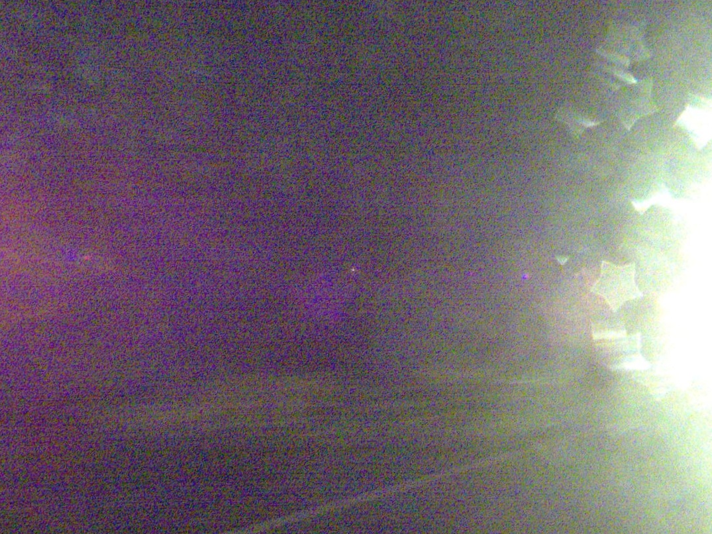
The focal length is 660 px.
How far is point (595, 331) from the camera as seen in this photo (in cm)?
1242

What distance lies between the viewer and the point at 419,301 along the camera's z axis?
11.5m

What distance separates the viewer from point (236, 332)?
30.3 ft

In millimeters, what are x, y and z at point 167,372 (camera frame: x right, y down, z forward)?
(-2166, 1177, 7788)

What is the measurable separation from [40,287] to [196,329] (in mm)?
1980

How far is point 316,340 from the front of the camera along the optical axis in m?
9.70

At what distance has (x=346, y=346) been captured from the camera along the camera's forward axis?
9.80 metres

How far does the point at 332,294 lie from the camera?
35.7 ft

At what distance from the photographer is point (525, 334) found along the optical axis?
11.2 metres

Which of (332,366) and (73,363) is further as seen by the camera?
(332,366)

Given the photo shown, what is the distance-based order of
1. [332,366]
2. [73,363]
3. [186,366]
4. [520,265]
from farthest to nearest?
1. [520,265]
2. [332,366]
3. [186,366]
4. [73,363]

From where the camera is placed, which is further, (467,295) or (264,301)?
(467,295)

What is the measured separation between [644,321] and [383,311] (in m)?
6.87

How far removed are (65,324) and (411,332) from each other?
4832mm

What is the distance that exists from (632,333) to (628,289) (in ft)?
13.2

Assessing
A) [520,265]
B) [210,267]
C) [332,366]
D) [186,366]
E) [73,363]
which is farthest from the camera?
[520,265]

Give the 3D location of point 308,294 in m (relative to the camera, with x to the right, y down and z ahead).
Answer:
(-0.75, 0.43, 10.86)

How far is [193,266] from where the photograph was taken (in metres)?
10.3

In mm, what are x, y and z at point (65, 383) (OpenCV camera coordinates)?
(-2926, 1138, 6912)

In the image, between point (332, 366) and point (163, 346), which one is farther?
point (332, 366)

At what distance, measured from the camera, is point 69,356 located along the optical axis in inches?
285

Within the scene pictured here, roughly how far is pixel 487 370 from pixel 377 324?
191 cm

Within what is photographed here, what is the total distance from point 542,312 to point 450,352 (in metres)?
3.82
